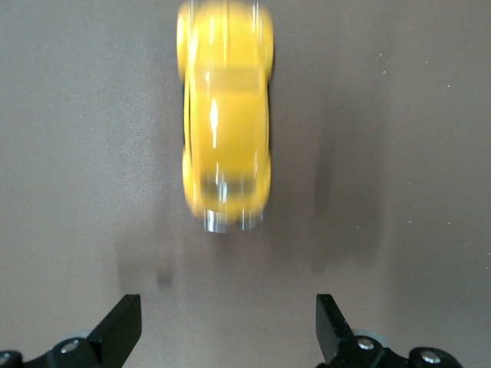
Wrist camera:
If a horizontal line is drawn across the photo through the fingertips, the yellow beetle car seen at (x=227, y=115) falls above it.
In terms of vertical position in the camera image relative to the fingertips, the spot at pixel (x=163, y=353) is further down.
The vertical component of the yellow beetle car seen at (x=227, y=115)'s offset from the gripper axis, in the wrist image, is 4 inches up.
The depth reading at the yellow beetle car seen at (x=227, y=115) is 5 inches.
